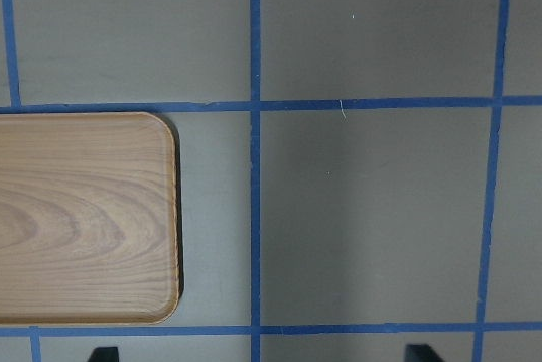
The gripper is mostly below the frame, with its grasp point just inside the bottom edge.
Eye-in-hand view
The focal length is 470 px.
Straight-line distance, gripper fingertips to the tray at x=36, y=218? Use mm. About 394 mm.
